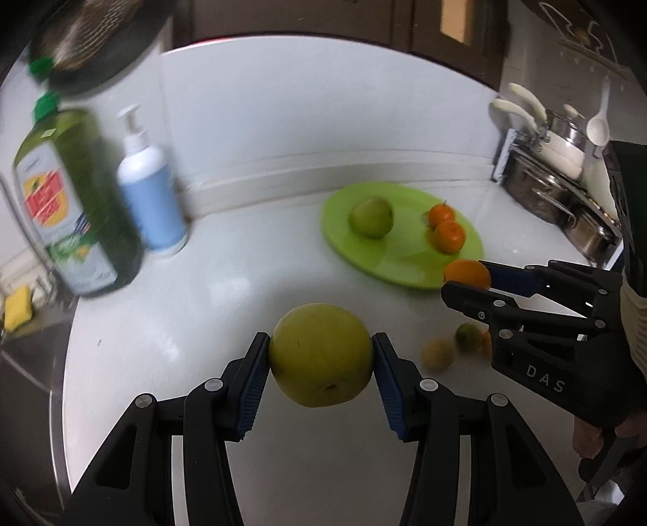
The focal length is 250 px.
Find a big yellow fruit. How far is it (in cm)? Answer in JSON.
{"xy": [320, 346], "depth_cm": 9.5}
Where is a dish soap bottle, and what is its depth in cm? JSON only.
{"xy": [144, 178], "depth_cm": 19.3}
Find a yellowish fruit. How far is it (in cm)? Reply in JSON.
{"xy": [439, 351], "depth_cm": 18.1}
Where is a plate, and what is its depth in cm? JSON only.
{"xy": [403, 258], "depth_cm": 28.0}
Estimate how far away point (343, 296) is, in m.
0.25
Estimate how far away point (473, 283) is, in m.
0.15
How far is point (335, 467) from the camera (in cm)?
13.6
